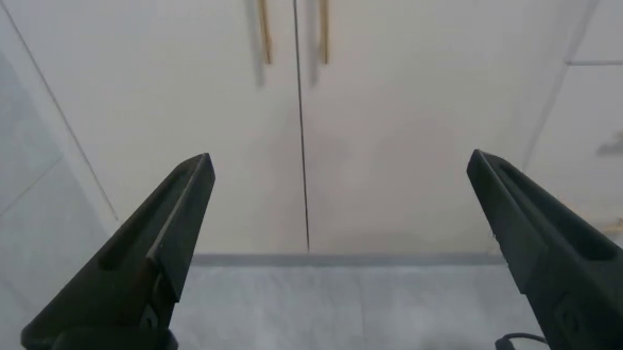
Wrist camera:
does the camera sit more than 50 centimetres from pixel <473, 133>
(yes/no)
yes
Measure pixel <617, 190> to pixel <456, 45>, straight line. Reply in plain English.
It comes to 52.5 centimetres.
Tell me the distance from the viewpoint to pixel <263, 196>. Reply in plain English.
Depth: 70.4 centimetres.
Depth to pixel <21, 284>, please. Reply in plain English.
I'd say 54.8 centimetres.
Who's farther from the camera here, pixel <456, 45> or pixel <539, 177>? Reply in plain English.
Pixel <539, 177> sits farther back.
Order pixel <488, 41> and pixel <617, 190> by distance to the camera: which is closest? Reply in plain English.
That would be pixel <488, 41>.
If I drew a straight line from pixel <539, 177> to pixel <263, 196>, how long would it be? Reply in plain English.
It's about 55.0 centimetres.
